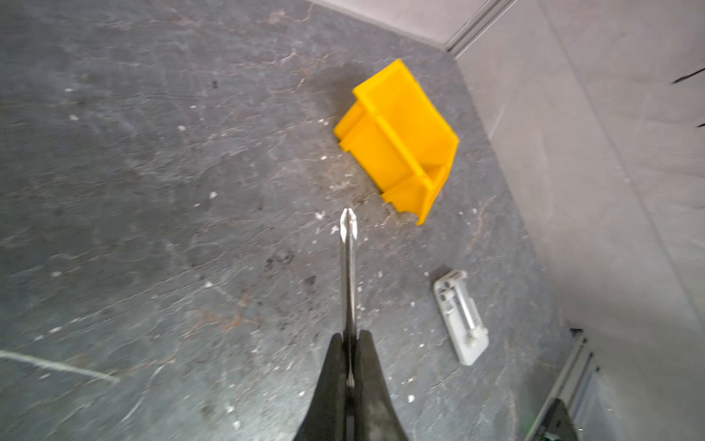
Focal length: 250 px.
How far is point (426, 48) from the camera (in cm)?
57.7
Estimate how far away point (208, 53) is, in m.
0.28
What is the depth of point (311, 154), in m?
0.32
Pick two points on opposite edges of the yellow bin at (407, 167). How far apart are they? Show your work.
True span: about 13.3 cm
Edges: (367, 171), (441, 116)
Span in the image = sqrt((441 - 367)^2 + (171 - 116)^2) = 92 px
